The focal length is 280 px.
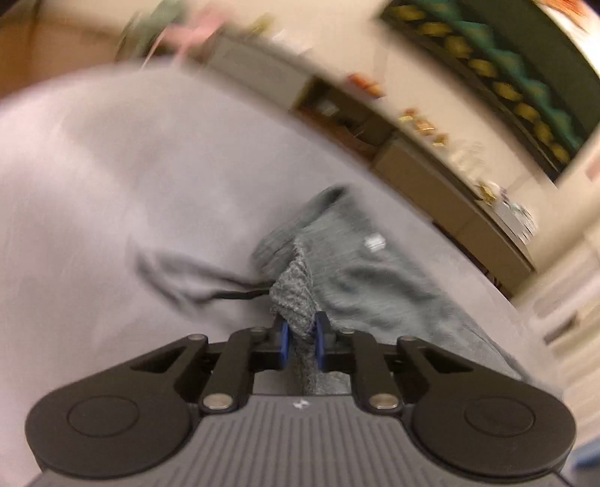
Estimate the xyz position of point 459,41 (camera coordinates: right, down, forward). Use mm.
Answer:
(798, -1106, 953)

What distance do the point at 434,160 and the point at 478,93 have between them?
0.51 metres

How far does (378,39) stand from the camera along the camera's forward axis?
1170 mm

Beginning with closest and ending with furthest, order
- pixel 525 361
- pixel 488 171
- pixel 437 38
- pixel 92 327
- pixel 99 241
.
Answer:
pixel 92 327, pixel 99 241, pixel 525 361, pixel 437 38, pixel 488 171

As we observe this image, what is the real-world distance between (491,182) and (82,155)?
1816 mm

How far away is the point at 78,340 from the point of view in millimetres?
141

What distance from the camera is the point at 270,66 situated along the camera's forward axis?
1158 millimetres

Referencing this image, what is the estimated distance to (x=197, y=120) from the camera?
0.37 meters

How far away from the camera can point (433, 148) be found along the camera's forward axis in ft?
4.19

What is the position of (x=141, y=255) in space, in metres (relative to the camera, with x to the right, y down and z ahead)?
(-0.132, -0.002, 0.205)

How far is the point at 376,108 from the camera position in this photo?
1.20m

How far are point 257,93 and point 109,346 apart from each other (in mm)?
1433

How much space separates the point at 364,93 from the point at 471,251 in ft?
3.36

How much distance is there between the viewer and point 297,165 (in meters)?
0.41

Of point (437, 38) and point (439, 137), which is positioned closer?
point (437, 38)

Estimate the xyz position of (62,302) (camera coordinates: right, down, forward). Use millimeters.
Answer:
(-173, 32, 147)

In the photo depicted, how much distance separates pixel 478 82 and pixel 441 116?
1.052ft

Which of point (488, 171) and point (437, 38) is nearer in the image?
point (437, 38)

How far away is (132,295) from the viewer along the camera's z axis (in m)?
0.18

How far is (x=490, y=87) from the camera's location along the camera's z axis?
1.04 metres

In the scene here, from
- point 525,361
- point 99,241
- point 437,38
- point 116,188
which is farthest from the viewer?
point 437,38

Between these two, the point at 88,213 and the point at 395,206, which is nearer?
the point at 88,213

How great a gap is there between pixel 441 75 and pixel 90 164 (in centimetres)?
163.7
